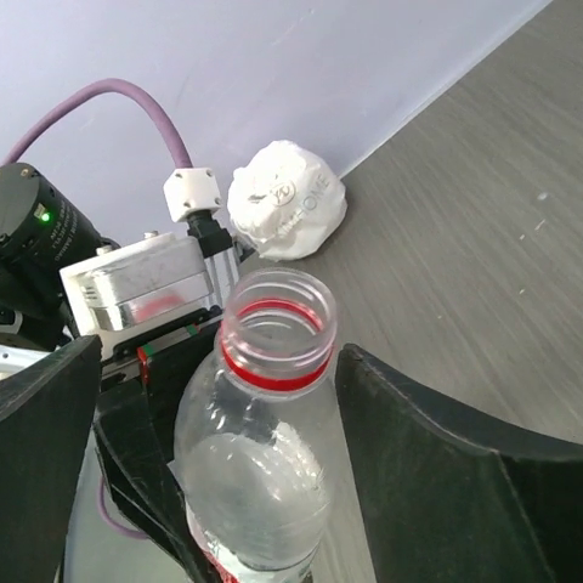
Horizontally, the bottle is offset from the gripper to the right.
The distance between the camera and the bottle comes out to 13 cm.
